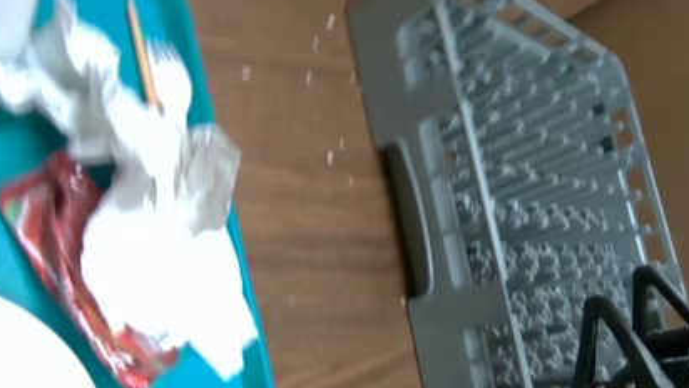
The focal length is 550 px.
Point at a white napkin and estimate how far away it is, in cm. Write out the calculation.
Location: (161, 273)
Opposite edges: (48, 22), (241, 353)
Span in the image = sqrt((241 - 48)^2 + (353 - 22)^2) = 383 px
Actual span: about 21.6 cm
Distance = focal length * actual span / span in the image = 550 * 21.6 / 383 = 31.0 cm
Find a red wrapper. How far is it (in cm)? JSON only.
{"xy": [49, 199], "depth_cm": 28.7}
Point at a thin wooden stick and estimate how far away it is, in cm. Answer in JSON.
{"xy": [131, 4], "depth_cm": 36.6}
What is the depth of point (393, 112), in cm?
51.2
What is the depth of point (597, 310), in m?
0.37
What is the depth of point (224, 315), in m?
0.34
